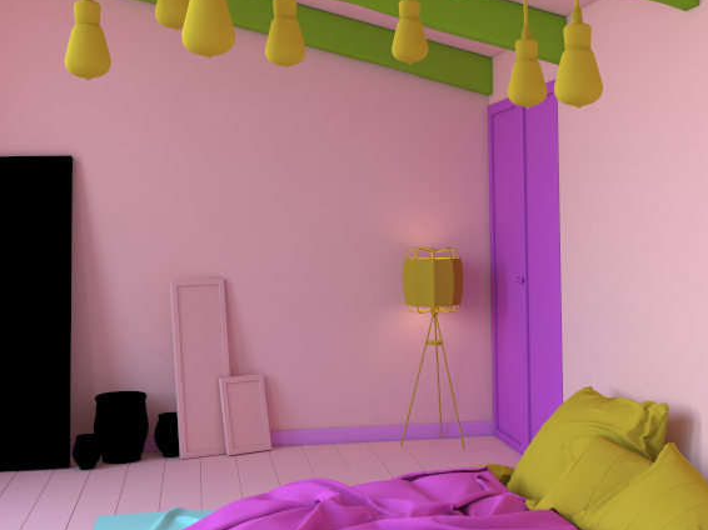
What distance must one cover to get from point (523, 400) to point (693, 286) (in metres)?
2.91

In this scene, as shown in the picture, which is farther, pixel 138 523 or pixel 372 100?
pixel 372 100

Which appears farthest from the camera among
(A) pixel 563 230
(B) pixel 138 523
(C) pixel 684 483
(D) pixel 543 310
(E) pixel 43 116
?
(E) pixel 43 116

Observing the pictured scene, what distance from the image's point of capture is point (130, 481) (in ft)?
24.3

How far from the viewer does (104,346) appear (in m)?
8.27

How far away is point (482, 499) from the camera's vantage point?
17.1 feet

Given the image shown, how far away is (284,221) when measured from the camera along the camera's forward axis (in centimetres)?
842

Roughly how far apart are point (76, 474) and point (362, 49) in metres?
3.67

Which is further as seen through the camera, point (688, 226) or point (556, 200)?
point (556, 200)

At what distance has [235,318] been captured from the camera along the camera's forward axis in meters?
8.40

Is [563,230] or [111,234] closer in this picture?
[563,230]

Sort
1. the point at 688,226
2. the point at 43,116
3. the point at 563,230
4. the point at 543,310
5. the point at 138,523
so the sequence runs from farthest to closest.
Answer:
the point at 43,116, the point at 543,310, the point at 563,230, the point at 138,523, the point at 688,226

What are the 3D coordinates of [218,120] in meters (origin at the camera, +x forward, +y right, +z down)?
(8.32, -1.02, -1.09)

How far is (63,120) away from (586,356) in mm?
4175

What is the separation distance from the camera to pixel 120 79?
821cm

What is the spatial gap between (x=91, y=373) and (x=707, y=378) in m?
4.80

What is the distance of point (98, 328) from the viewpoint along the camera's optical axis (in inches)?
325

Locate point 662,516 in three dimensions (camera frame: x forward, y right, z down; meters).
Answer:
(4.46, 1.23, 1.00)

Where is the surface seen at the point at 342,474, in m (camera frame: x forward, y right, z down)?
(7.50, -0.08, 1.39)

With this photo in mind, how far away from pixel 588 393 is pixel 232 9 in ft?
13.3

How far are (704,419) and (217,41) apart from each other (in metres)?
3.69

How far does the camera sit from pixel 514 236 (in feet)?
26.4

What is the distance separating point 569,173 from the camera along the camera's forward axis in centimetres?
677
